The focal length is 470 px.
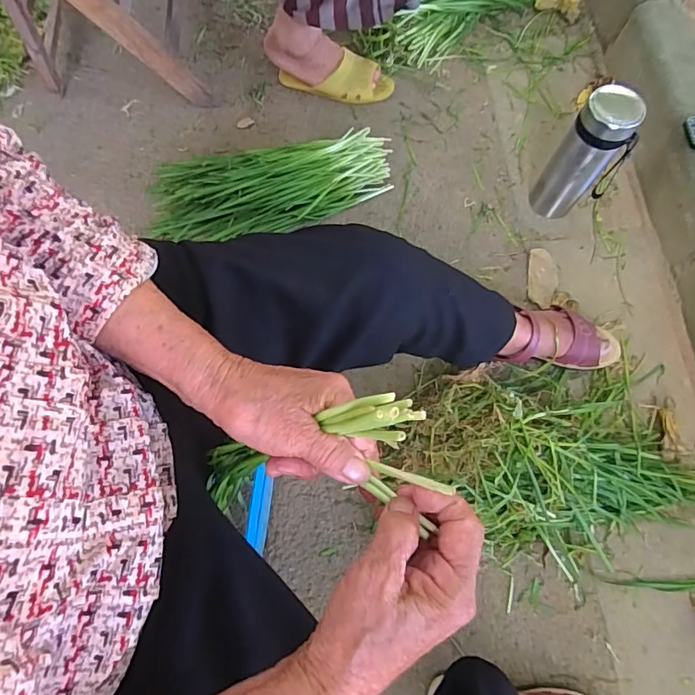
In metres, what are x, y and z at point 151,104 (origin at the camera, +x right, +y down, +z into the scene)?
(-0.406, -0.503, 0.976)

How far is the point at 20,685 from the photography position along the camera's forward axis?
19.3 cm

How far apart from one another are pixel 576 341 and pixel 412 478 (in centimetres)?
57.6

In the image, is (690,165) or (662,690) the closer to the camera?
(662,690)

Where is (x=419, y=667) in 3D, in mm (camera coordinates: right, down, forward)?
(105, 464, 683)

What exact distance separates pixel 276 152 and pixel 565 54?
0.71 m

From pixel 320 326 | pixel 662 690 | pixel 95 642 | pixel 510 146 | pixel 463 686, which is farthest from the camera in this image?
pixel 510 146

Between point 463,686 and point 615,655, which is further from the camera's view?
point 615,655

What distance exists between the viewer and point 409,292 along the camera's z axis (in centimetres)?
44.1

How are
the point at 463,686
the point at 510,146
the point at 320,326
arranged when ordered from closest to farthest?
the point at 320,326 → the point at 463,686 → the point at 510,146

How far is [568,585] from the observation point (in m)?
0.71

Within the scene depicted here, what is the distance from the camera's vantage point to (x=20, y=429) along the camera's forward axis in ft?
0.73

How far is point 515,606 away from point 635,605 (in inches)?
6.96

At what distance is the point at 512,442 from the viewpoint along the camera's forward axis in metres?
0.70

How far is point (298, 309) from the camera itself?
0.42 m

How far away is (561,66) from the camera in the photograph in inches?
41.29

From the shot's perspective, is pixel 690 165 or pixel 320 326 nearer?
pixel 320 326

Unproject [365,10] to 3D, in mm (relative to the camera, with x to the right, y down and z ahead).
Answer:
(32, -589, 822)

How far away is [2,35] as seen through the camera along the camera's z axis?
39.67 inches

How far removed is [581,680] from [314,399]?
0.68m

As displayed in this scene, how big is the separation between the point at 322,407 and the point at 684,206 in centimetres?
85.2

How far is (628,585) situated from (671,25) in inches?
39.01

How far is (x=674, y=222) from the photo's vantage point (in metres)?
0.84
